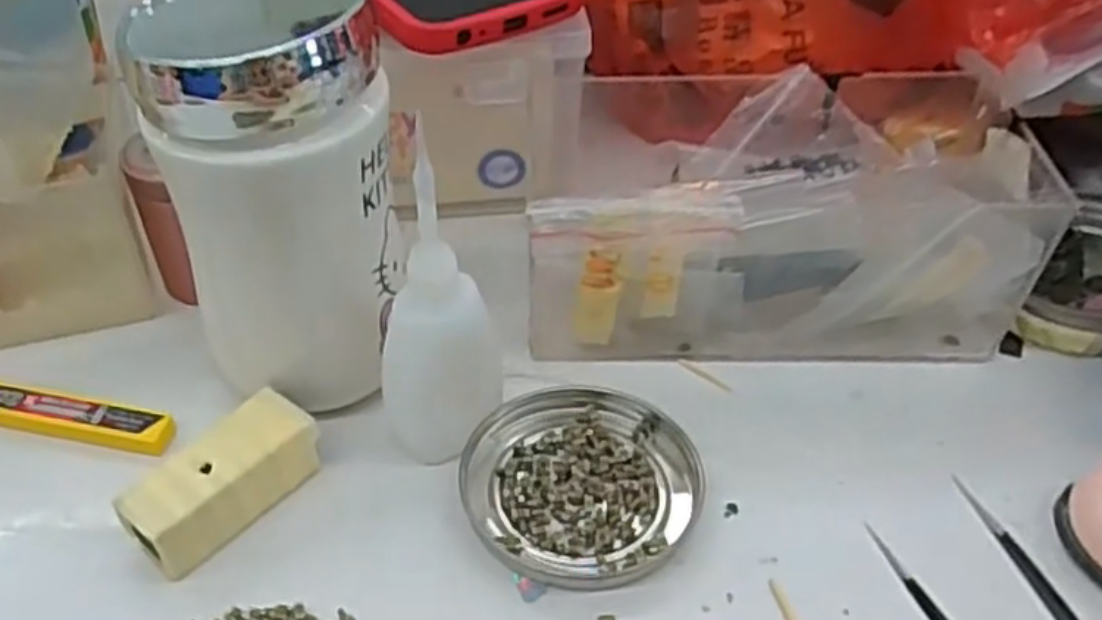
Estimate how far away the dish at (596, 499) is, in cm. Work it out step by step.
Edge pixels: (457, 487), (704, 487)
True size ~ 8.5 cm
Size in pixels = 704 - 457 = 247 px
Focal length ~ 950 px
Depth = focal length * true size / size in pixels = 950 * 8.5 / 247 = 32.7 cm
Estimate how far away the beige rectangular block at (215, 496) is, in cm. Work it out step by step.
Edge pixels: (140, 545), (307, 412)
True size ~ 7.2 cm
Size in pixels = sqrt((307 - 140)**2 + (545 - 412)**2) = 213 px
Depth = focal length * true size / size in pixels = 950 * 7.2 / 213 = 32.1 cm
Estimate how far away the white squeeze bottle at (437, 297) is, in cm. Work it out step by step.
Edge pixels: (419, 114), (419, 460)
True size ~ 11.1 cm
Size in pixels = 460 - 114 = 346 px
Depth = focal length * true size / size in pixels = 950 * 11.1 / 346 = 30.5 cm
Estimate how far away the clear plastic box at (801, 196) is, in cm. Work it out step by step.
Edge pixels: (526, 214), (1075, 214)
True size ~ 21.1 cm
Size in pixels = 1075 - 526 = 549 px
Depth = focal length * true size / size in pixels = 950 * 21.1 / 549 = 36.5 cm
